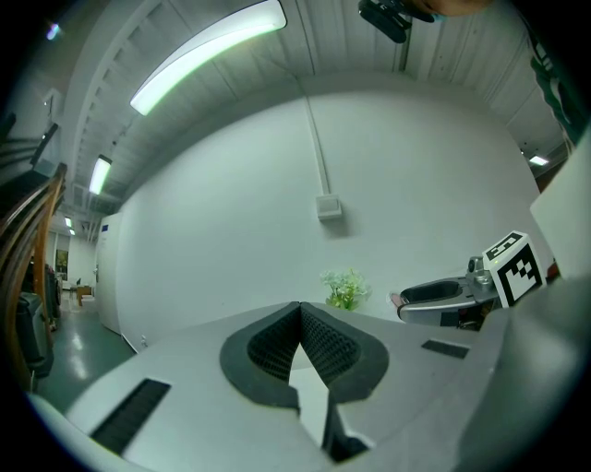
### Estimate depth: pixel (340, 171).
Somewhere near 22.0 inches.

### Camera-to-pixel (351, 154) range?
22.1 inches or so.

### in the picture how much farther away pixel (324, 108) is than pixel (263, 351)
The gap is 23.4 inches.

